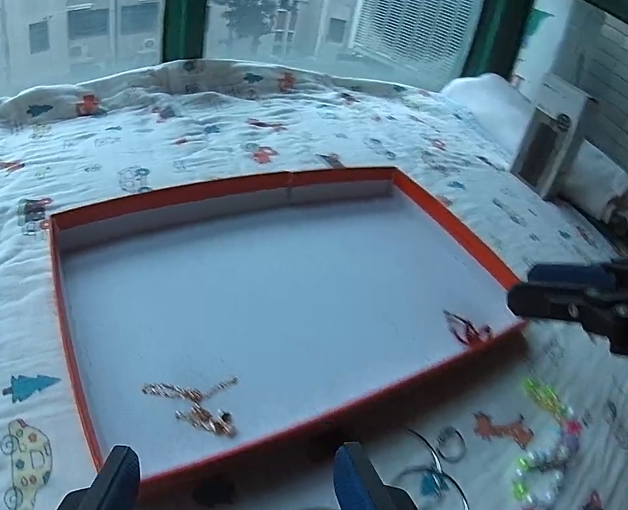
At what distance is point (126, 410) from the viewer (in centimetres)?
16.6

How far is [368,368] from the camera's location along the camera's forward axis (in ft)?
0.730

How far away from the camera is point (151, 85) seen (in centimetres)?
44.4

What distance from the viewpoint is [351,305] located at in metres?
0.258

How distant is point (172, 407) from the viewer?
0.572ft

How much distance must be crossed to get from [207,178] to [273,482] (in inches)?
10.30

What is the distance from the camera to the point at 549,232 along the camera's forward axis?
0.451 metres

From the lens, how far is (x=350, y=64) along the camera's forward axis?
25.49 inches

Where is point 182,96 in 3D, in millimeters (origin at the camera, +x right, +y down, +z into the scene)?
(-151, -204, 460)

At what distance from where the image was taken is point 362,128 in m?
0.519

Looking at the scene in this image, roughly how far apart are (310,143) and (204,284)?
257 mm

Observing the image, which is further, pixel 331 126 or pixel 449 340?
pixel 331 126

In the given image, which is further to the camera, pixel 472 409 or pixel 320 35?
pixel 320 35

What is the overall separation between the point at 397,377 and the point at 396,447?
0.145ft

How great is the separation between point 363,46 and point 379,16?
0.066 meters

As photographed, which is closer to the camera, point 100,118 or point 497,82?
point 100,118

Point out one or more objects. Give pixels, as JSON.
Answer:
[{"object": "gold chain", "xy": [196, 404]}, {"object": "orange-rimmed tray", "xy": [68, 309]}]

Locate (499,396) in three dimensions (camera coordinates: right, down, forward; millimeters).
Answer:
(124, 83, 232)
